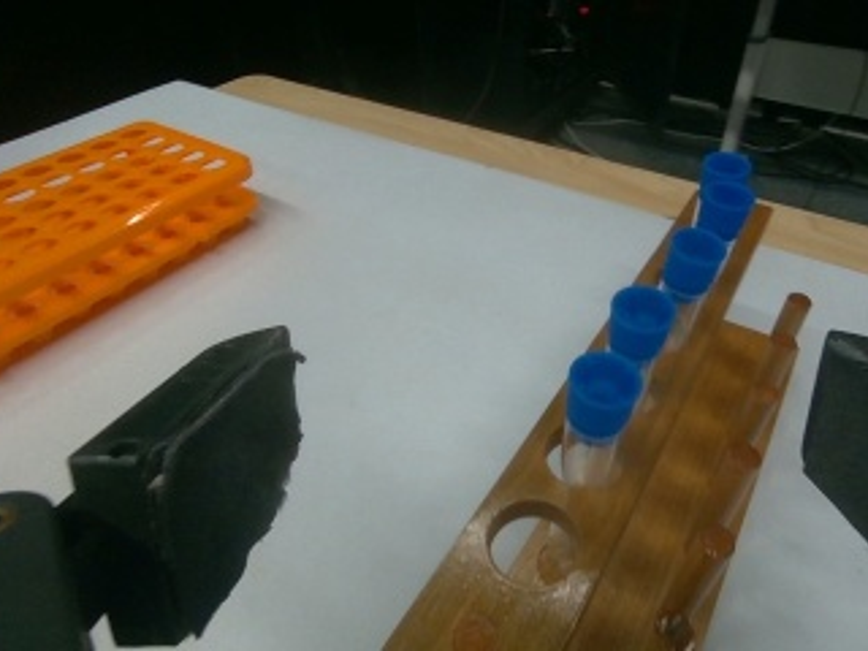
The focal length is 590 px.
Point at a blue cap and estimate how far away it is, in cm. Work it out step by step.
Position in the image: (641, 305)
Endpoints: (611, 311), (666, 333)
Apparent size = √((666 − 611)² + (333 − 311)²) = 59 px
Real size ≈ 1.5 cm
Depth = focal length × real size / apparent size = 590 × 1.5 / 59 = 15.0 cm
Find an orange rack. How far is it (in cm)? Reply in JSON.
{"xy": [50, 237], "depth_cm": 32.1}
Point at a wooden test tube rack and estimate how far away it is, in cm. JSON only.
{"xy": [522, 603], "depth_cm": 13.4}
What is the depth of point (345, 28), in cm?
156.2
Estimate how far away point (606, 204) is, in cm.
43.0
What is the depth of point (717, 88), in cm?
204.1
